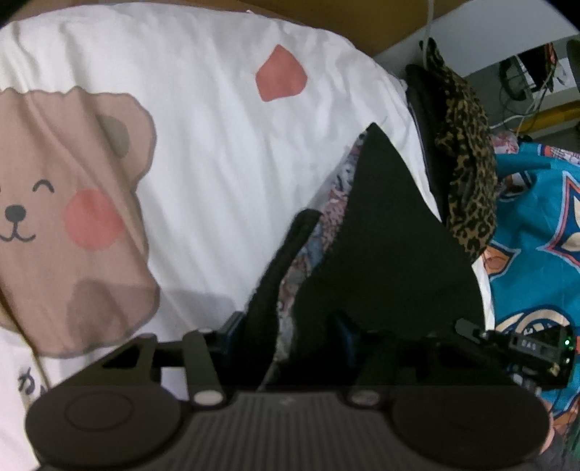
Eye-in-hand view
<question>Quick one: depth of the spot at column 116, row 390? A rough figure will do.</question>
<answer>Around 5 centimeters.</answer>
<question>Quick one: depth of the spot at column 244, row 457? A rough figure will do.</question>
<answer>Around 4 centimeters.</answer>
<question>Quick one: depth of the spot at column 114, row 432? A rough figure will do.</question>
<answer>Around 4 centimeters.</answer>
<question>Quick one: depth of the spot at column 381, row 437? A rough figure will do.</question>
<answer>Around 4 centimeters.</answer>
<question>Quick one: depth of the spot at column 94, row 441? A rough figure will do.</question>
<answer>Around 3 centimeters.</answer>
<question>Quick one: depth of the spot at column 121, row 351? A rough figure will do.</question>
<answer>Around 8 centimeters.</answer>
